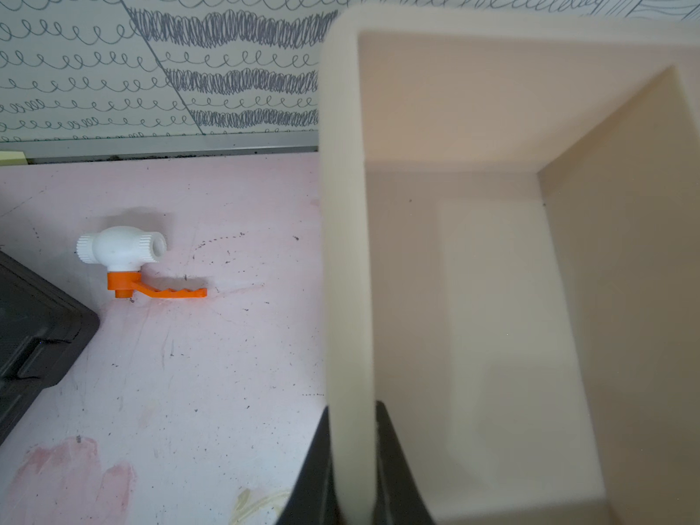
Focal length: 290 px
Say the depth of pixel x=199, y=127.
~36.7 centimetres
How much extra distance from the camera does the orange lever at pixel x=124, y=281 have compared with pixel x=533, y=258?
~12.6 centimetres
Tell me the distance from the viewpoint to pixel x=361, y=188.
~7.8 centimetres
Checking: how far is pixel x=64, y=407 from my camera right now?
~29.3 centimetres
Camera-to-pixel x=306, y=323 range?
~32.7 centimetres
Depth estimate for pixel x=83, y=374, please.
~30.0 centimetres
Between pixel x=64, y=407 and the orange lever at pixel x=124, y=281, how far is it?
~12.7 centimetres
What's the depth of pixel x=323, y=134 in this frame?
~8.1 centimetres
